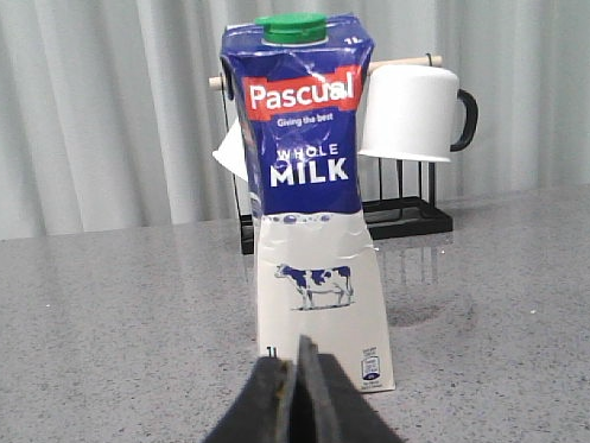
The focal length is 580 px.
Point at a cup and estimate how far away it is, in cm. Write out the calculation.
Position in the image: (410, 97)
Opposite edges: (415, 159), (427, 67)
Size in pixels = √((427 − 415)² + (159 − 67)²) = 93 px
Actual size ≈ 8.2 cm
Depth = focal length × actual size / size in pixels = 580 × 8.2 / 93 = 51.1 cm
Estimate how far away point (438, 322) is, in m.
0.409
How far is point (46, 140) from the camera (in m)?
0.717
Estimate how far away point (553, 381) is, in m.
0.324
